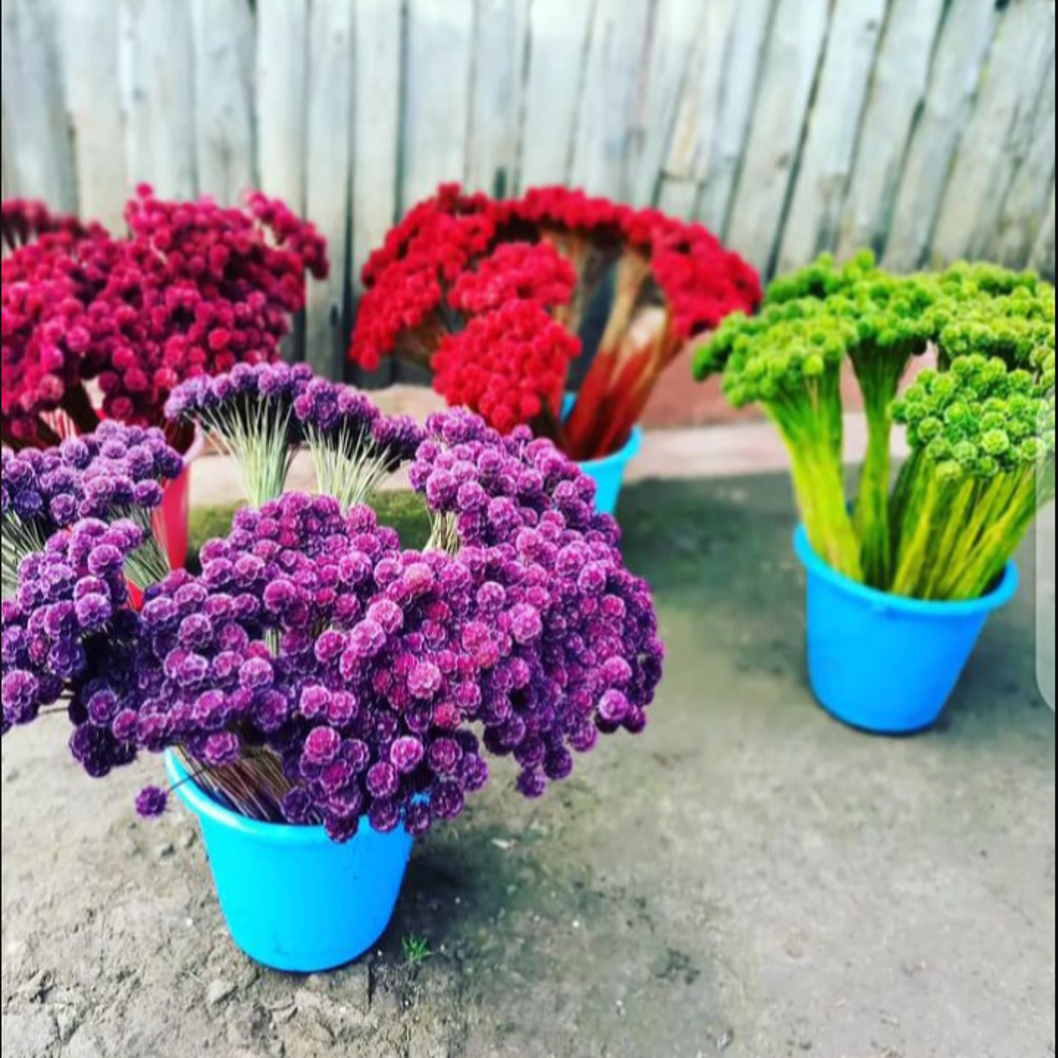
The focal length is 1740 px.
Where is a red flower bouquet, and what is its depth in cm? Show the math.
Position in the image: (541, 303)
Edges: (362, 306), (756, 306)
Size in pixels = 756 − 362 = 394 px
Real size ≈ 58.8 cm
Depth = focal length × real size / size in pixels = 1740 × 58.8 / 394 = 259.7 cm
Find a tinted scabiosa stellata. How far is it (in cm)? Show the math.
Position in the image: (249, 420)
Edges: (215, 376), (288, 473)
Size in pixels = √((288 − 215)² + (473 − 376)²) = 121 px
Real size ≈ 14.3 cm
Depth = focal length × real size / size in pixels = 1740 × 14.3 / 121 = 205.6 cm
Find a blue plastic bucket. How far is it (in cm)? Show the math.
Position in the image: (299, 885)
Edges: (169, 776), (387, 926)
Size in pixels = √((387 − 169)² + (926 − 776)²) = 265 px
Real size ≈ 30.1 cm
Depth = focal length × real size / size in pixels = 1740 × 30.1 / 265 = 197.6 cm
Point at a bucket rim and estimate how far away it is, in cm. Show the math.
Position in the image: (902, 601)
Edges: (803, 563), (1008, 604)
Size in pixels = √((1008 − 803)² + (604 − 563)²) = 209 px
Real size ≈ 29.8 cm
Depth = focal length × real size / size in pixels = 1740 × 29.8 / 209 = 248.1 cm
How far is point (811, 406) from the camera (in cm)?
244.5
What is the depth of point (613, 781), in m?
2.434
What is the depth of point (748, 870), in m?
2.300
